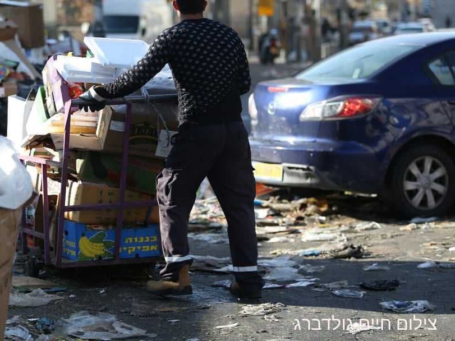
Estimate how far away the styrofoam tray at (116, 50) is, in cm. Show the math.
Opposite edges: (83, 42), (149, 47)
True size ≈ 40.0 cm
Size in the image = sqrt((149 - 83)^2 + (47 - 42)^2) = 66 px
Focal length ≈ 1020 px
Distance from the camera = focal length * true size / size in the image = 1020 * 40.0 / 66 = 618.2 cm
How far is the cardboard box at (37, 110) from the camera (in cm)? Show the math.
Opposite edges: (43, 87), (27, 135)
True size ≈ 32.2 cm
Size in the image = sqrt((43 - 27)^2 + (135 - 87)^2) = 51 px
Distance from the camera = focal length * true size / size in the image = 1020 * 32.2 / 51 = 644.0 cm
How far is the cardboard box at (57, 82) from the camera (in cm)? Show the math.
Opposite edges: (50, 56), (60, 112)
True size ≈ 34.2 cm
Size in the image = sqrt((60 - 50)^2 + (112 - 56)^2) = 57 px
Distance from the camera = focal length * true size / size in the image = 1020 * 34.2 / 57 = 612.0 cm
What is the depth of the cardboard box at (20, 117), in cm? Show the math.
Opposite edges: (21, 97), (12, 142)
True size ≈ 30.7 cm
Size in the image = sqrt((21 - 12)^2 + (142 - 97)^2) = 46 px
Distance from the camera = focal length * true size / size in the image = 1020 * 30.7 / 46 = 680.7 cm
